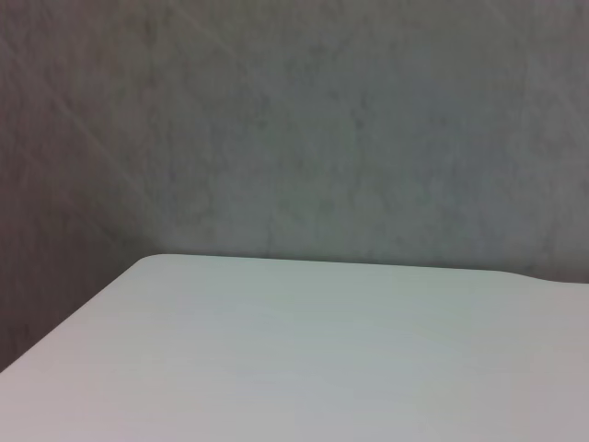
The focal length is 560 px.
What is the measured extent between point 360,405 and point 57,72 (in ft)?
1.530

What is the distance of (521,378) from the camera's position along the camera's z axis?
395 millimetres

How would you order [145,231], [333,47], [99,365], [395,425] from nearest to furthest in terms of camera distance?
[395,425] < [99,365] < [333,47] < [145,231]

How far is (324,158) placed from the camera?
580 millimetres

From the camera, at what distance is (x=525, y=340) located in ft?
1.463

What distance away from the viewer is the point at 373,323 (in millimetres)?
476

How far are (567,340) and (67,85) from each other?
0.537m

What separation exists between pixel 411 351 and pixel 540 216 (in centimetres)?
22.8

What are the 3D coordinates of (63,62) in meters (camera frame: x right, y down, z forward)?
(-0.237, -0.170, 0.596)

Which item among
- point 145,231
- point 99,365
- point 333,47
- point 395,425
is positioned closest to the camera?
point 395,425

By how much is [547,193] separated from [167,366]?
0.393 metres

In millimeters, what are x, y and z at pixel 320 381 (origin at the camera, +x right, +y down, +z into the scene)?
(23, 111, 396)

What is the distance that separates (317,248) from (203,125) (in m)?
0.179

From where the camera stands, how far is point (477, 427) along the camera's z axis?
0.346 meters

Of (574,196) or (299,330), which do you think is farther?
(574,196)

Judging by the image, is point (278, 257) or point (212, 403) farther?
point (278, 257)

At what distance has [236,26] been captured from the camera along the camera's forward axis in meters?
0.555

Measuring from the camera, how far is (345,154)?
57.5 cm

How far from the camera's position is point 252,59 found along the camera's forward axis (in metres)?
0.562

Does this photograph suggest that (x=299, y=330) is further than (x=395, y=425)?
Yes

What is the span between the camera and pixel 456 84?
0.537 metres

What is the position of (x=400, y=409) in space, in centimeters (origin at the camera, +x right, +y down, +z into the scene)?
(7.2, 12.0, 36.4)

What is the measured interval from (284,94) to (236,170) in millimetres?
96
